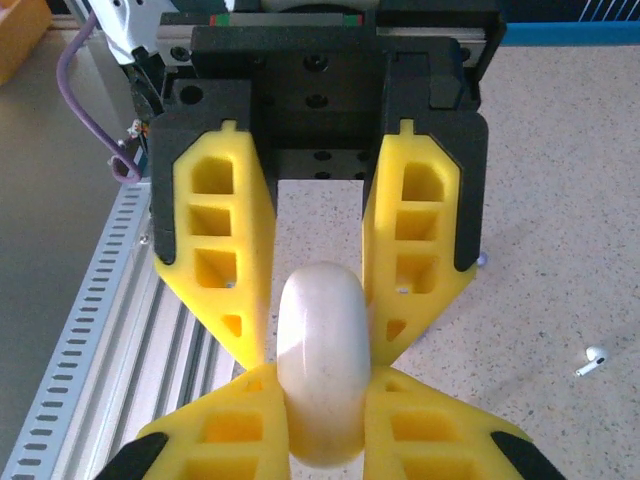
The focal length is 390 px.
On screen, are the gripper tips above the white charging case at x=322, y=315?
no
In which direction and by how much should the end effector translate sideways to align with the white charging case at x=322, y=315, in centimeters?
left 0.1
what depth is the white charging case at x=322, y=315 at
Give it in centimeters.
8.1
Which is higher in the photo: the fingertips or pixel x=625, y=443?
the fingertips
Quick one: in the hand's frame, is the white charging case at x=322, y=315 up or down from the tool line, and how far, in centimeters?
up 2.3
